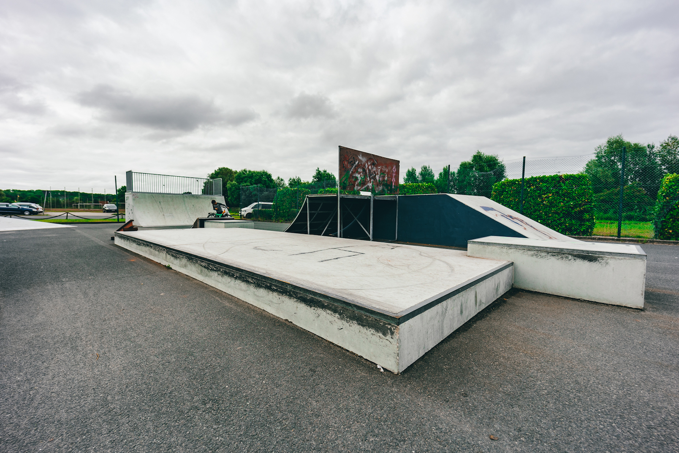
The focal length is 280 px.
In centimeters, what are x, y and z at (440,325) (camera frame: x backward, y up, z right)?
(-260, -90, 91)

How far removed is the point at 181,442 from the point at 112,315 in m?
2.46

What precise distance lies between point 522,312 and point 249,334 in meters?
3.14

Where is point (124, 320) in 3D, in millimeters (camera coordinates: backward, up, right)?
(-3047, -1028, -2354)

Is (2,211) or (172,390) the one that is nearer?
(172,390)

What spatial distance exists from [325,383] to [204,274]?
129 inches

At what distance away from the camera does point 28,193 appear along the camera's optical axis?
50.2 meters

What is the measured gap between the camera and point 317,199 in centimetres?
952

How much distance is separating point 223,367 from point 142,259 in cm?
578

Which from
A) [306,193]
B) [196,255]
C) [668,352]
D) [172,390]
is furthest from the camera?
[306,193]

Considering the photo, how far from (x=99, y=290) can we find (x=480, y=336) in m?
5.13

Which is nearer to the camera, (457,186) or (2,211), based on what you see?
(457,186)

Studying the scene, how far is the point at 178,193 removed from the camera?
1760 cm

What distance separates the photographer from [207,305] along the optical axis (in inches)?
139

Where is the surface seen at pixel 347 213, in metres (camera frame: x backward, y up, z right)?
(-10.85, 0.52, 0.30)

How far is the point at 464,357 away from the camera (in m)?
2.41

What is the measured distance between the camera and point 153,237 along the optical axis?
7451mm

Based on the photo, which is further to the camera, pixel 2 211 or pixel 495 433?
pixel 2 211

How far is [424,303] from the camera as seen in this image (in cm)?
234

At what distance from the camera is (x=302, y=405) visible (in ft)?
5.87

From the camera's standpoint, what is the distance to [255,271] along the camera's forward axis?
11.3 ft

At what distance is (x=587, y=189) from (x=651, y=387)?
10654mm

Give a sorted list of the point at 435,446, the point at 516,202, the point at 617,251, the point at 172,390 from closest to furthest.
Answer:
the point at 435,446 → the point at 172,390 → the point at 617,251 → the point at 516,202
